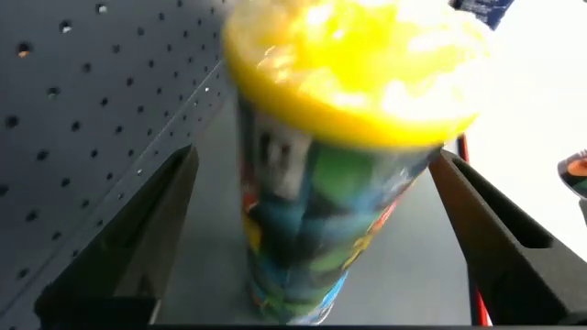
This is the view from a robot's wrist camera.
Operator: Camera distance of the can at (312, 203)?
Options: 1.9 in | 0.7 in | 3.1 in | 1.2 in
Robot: 3.1 in
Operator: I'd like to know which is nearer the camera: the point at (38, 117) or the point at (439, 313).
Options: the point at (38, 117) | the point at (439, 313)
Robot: the point at (38, 117)
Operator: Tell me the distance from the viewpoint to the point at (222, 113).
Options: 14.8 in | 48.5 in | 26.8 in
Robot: 14.8 in
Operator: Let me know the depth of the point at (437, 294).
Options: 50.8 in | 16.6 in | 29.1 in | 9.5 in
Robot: 9.5 in
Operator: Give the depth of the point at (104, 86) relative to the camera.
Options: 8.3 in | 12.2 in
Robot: 8.3 in
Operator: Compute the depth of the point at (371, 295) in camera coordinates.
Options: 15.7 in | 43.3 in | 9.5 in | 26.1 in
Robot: 9.5 in
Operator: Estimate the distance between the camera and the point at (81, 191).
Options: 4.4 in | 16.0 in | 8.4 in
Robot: 8.4 in
